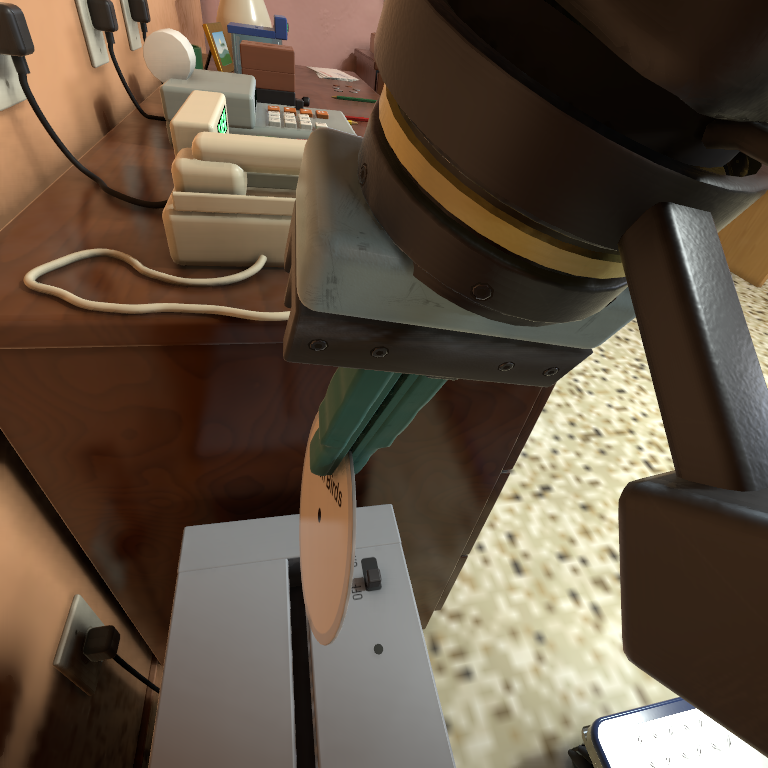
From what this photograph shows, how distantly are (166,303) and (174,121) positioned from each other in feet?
0.536

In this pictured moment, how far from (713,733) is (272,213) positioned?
0.948 metres

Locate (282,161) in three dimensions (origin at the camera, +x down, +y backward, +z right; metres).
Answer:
(-0.163, -0.315, -0.074)

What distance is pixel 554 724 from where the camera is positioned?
77.6cm

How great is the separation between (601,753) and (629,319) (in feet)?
2.633

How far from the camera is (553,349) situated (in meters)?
0.113

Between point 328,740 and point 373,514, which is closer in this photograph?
point 328,740

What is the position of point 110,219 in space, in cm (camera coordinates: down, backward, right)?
(-14.8, -38.5, -24.5)

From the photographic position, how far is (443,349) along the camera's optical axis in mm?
107

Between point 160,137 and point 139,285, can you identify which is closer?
point 139,285

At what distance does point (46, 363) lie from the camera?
1.017ft

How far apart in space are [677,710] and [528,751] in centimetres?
25.3

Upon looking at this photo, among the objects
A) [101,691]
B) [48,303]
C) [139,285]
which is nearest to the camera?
[48,303]

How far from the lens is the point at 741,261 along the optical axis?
2.515 m

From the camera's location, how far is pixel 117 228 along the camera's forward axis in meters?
0.373

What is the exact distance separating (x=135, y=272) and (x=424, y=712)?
0.389 m

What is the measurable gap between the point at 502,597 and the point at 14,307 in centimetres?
97.5

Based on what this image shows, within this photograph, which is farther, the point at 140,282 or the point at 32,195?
the point at 32,195

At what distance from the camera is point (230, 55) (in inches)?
43.46

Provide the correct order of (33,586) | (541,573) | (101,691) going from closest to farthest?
1. (33,586)
2. (101,691)
3. (541,573)

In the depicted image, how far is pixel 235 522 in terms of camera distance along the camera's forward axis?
0.406 metres

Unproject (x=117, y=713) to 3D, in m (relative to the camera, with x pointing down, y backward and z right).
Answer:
(0.442, -0.576, -0.358)

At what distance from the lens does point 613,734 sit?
0.642 meters
